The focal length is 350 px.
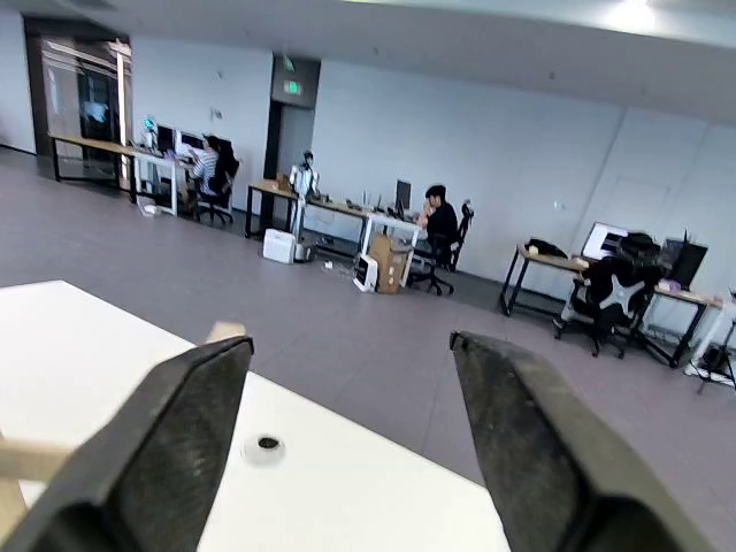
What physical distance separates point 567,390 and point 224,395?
0.239 ft

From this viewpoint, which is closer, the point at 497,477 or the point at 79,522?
the point at 79,522

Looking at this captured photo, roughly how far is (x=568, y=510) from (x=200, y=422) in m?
0.068

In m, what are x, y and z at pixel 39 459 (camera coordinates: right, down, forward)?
(-0.223, 0.105, 0.239)

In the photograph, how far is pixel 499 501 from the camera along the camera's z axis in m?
0.072

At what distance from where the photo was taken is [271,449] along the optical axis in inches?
17.86

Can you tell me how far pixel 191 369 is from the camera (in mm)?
72

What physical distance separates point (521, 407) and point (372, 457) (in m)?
0.446

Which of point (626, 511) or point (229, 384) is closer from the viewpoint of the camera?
point (626, 511)

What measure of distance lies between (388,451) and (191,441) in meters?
0.458

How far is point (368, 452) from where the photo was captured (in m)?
0.477

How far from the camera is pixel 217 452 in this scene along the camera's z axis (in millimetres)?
79

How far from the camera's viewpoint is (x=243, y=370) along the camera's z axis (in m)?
0.095

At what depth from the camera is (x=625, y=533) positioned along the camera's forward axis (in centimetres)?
4.8

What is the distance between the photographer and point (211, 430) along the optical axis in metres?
0.075

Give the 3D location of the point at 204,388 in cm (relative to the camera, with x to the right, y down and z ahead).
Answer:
(-3.3, 1.7, 7.4)

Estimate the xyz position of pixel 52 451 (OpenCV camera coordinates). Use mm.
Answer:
(-216, 100, 241)

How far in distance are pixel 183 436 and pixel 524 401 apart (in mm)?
64

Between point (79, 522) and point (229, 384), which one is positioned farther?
point (229, 384)

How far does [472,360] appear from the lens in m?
0.088
